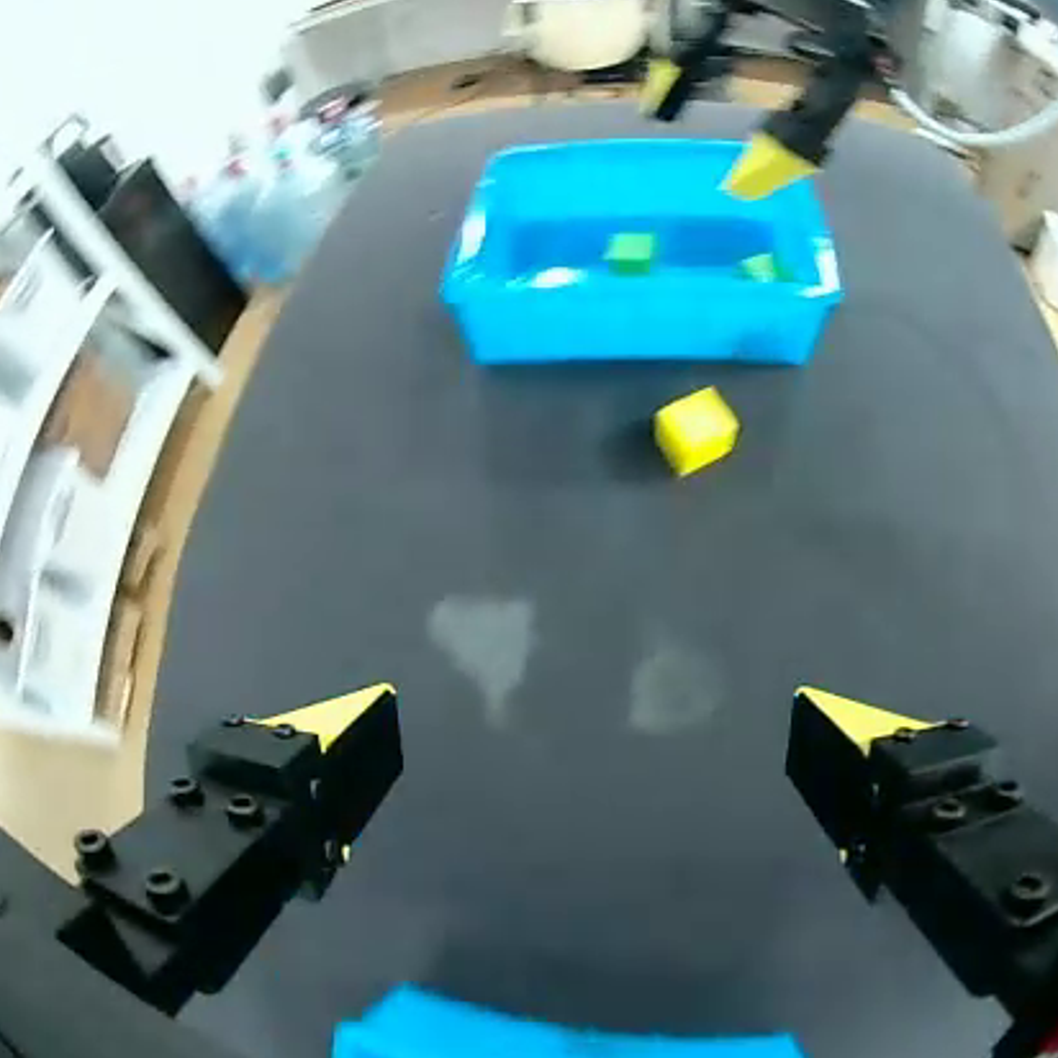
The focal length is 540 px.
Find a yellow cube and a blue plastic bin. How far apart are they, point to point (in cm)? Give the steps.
Yellow cube: at (697, 430), depth ≈ 28.3 cm
Blue plastic bin: at (627, 186), depth ≈ 37.1 cm
Difference across the image ≈ 20.9 cm
Depth difference = 37.1 − 28.3 = 8.8 cm
Total distance = √(difference across the image² + depth difference²) = √(20.9² + 8.8²) = 22.7 cm
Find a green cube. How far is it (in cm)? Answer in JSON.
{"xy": [633, 250], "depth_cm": 33.7}
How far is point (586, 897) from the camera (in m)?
0.218
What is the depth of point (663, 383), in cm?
33.5
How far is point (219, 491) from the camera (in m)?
0.336
